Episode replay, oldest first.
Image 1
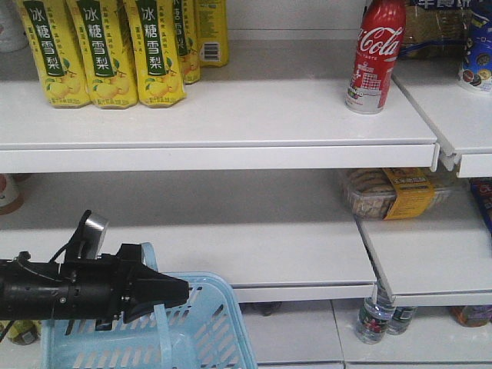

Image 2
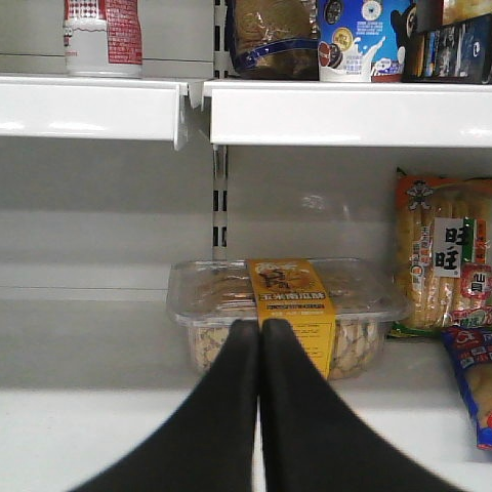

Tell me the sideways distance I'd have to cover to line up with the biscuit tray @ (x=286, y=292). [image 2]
3.0 centimetres to the right
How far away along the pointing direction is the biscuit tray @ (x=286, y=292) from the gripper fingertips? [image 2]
34.5 centimetres
